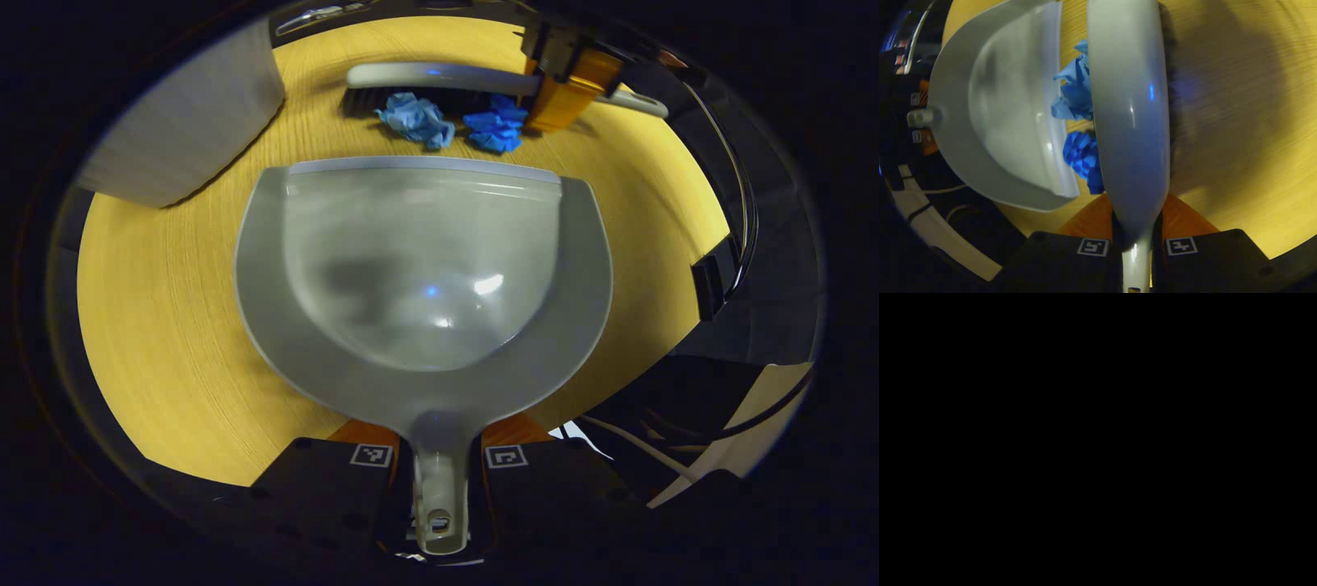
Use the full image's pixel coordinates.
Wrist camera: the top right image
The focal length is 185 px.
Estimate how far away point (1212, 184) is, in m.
0.13
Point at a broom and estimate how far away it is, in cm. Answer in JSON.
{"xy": [1129, 99], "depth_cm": 7.9}
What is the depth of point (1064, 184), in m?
0.17
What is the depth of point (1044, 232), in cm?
7.2
